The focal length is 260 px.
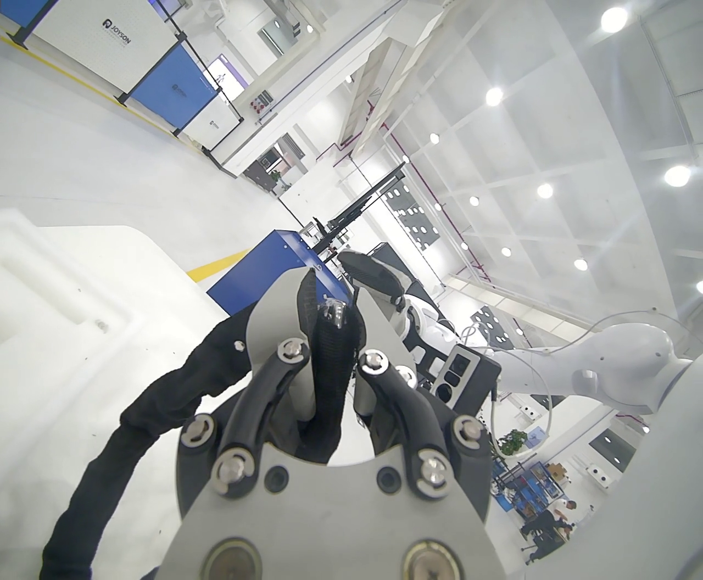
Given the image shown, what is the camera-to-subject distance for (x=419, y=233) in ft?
25.166

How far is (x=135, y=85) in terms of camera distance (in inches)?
122.58

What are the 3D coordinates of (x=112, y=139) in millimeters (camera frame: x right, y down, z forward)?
(-2035, -1417, 2241)

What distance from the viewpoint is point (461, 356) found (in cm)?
24.2

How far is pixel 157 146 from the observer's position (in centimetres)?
320.3

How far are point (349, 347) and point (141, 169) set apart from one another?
312.3cm

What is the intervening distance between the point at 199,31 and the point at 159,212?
4.492 m

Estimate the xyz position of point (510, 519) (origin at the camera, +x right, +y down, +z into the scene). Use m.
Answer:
(3.500, 4.519, 4.896)

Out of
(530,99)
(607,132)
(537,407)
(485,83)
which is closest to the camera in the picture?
(607,132)

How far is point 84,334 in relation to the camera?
0.270 meters

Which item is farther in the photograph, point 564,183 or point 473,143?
point 473,143

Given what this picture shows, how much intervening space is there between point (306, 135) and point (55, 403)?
830.1cm

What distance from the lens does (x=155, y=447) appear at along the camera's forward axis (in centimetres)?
28.3

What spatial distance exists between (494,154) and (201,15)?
19.164 feet

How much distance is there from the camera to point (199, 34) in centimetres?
421.2

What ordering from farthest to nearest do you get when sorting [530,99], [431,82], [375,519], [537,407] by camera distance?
[537,407]
[431,82]
[530,99]
[375,519]

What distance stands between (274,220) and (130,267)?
19.641 feet

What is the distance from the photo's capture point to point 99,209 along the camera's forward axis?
147.6 cm

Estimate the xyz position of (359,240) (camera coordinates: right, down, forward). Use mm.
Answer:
(623, -1455, 7114)

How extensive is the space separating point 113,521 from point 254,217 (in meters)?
5.539

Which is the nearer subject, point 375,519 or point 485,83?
point 375,519

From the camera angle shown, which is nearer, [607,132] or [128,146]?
[128,146]

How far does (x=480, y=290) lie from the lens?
7667 mm
